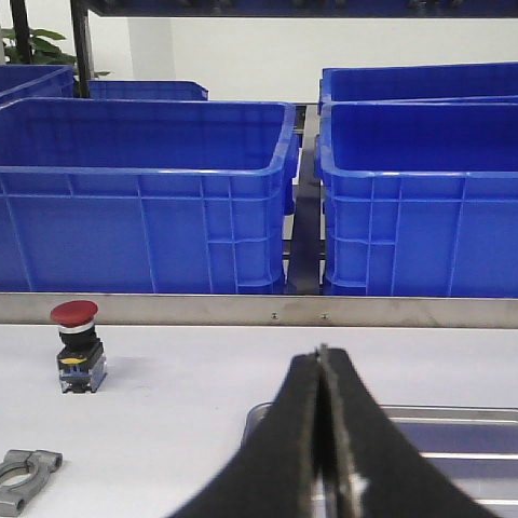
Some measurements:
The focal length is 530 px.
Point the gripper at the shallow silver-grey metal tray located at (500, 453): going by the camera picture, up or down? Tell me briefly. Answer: Down, as the camera sees it.
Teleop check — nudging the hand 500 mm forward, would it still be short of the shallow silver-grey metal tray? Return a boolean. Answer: False
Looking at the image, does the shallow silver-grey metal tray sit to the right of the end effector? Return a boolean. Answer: True
